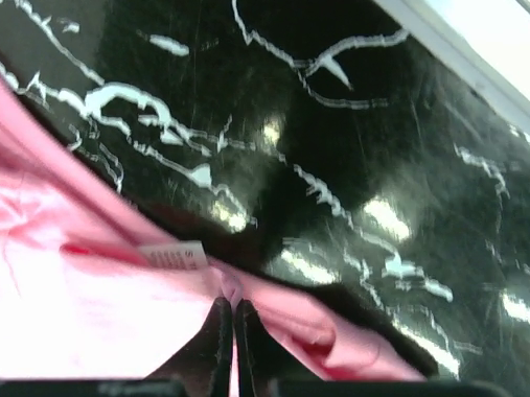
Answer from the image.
Q: Report the longest visible dimension of the size label. Reply in plain English.
A: around 2.2 centimeters
Q: what depth is the pink cloth at
Reply in plain English.
A: 14.8 centimeters, roughly.
